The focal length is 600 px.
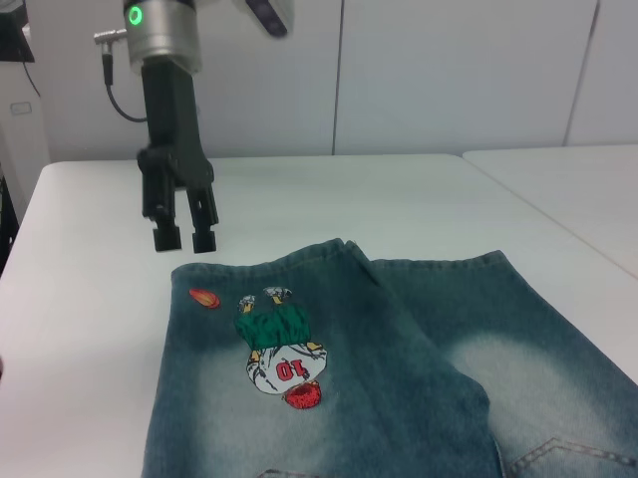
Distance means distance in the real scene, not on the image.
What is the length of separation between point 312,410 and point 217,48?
552mm

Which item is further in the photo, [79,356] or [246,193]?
[246,193]

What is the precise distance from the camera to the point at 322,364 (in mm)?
443

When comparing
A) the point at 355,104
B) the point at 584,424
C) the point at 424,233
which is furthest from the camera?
the point at 355,104

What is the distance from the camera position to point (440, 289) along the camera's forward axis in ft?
1.78

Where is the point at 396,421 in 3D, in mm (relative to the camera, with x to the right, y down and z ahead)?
(46, 117, 392)

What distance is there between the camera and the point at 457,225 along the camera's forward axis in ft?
2.25

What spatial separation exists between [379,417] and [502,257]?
0.867ft

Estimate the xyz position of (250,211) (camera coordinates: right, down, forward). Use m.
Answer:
(-0.086, -0.033, 0.693)

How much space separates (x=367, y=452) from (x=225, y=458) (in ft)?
0.28

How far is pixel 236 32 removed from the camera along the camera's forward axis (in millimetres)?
789

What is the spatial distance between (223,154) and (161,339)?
447mm

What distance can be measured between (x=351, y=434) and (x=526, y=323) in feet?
0.65

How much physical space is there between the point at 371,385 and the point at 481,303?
0.15 m

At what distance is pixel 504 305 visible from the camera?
20.60 inches

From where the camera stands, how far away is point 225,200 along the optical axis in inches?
28.23

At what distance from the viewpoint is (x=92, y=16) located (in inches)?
29.52

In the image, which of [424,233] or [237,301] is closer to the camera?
[237,301]

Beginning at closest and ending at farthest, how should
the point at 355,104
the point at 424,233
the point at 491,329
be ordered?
1. the point at 491,329
2. the point at 424,233
3. the point at 355,104

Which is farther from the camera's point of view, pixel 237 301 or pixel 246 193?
pixel 246 193

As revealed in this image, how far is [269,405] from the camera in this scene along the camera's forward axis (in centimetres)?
40.3

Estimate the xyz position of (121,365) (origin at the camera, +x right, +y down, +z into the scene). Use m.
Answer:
(-0.147, 0.090, 0.436)

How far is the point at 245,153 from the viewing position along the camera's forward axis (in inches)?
34.38
